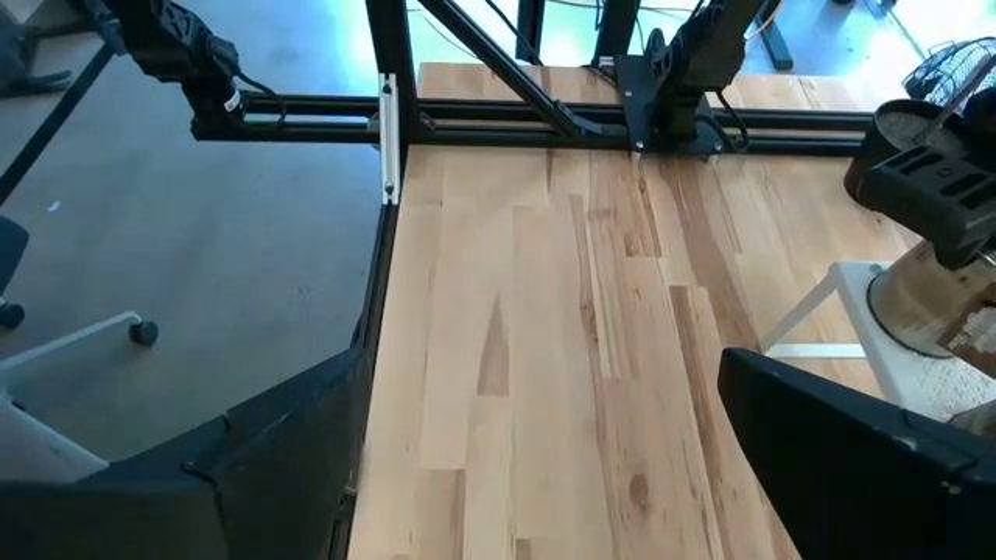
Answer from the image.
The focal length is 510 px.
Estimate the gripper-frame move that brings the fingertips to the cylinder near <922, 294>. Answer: 267 mm right; 71 mm down; 216 mm forward
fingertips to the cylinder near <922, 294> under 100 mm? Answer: No
